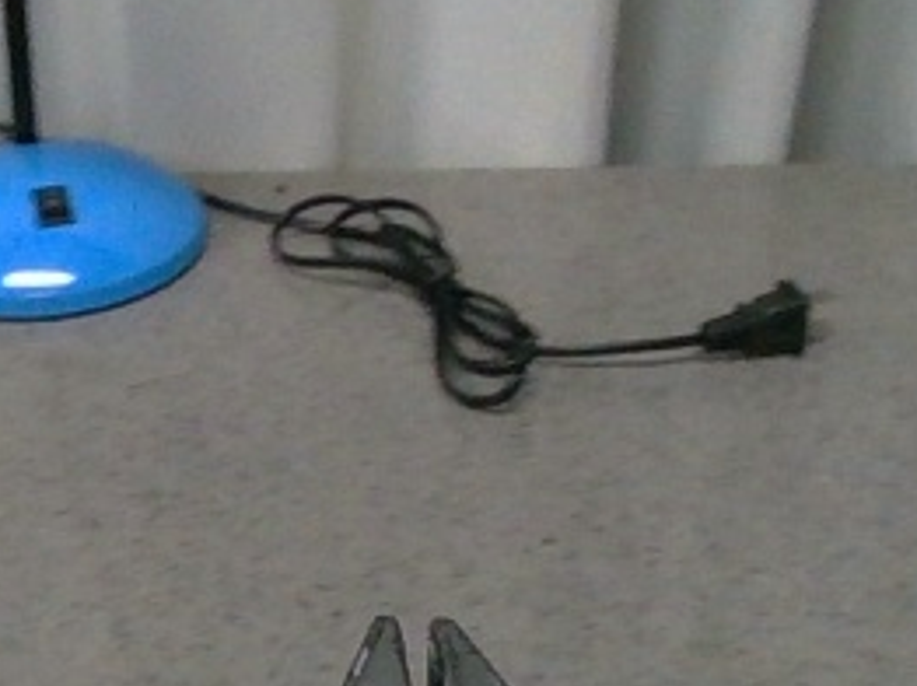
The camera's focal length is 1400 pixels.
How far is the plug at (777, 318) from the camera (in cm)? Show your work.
Physical size ≈ 3.4 cm
Endpoints: (719, 318), (810, 318)
Size in pixels = 810 - 719 = 91 px
Distance = focal length × physical size / size in pixels = 1400 × 3.4 / 91 = 52.3 cm
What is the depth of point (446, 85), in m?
0.671
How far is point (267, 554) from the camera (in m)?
0.435
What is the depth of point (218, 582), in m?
0.423
